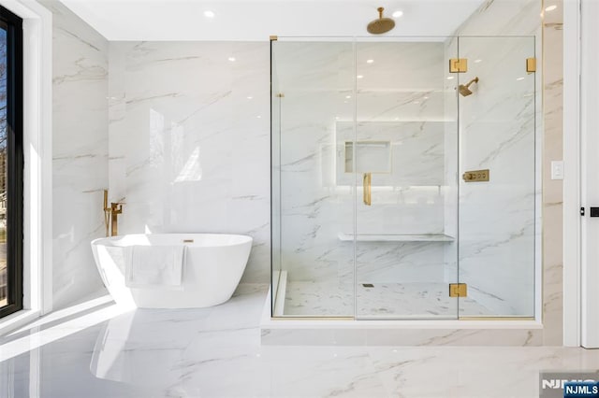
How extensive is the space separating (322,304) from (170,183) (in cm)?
216

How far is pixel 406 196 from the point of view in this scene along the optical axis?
226 cm

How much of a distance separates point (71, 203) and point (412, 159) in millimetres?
2846

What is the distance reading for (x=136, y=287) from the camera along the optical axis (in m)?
2.72

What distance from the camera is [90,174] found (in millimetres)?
3283

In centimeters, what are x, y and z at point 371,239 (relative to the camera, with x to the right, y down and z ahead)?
(47, 27, 227)

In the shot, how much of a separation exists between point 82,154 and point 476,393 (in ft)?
11.4

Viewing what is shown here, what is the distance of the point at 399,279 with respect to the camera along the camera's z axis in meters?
2.30

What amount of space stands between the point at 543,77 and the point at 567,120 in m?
0.30

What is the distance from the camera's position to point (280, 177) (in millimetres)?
2287

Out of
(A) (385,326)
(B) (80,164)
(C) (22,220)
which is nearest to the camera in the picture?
(A) (385,326)

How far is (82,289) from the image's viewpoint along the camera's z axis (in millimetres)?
3193

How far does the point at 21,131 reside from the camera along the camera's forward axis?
8.48 feet

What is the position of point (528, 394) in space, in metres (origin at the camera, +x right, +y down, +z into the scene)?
(1.07, 0.92, 1.62)

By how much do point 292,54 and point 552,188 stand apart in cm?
181

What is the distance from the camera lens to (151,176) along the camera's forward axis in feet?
11.8

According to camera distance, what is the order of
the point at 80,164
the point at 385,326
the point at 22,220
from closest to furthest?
the point at 385,326
the point at 22,220
the point at 80,164

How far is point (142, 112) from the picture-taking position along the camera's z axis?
3.58 m

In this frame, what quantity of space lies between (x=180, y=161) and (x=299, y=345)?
90.4 inches

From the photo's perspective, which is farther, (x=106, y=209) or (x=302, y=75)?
(x=106, y=209)

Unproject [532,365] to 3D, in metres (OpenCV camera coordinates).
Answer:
(1.27, 0.92, 1.89)

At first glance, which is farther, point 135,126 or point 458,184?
point 135,126

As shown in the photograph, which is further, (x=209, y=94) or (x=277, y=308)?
(x=209, y=94)
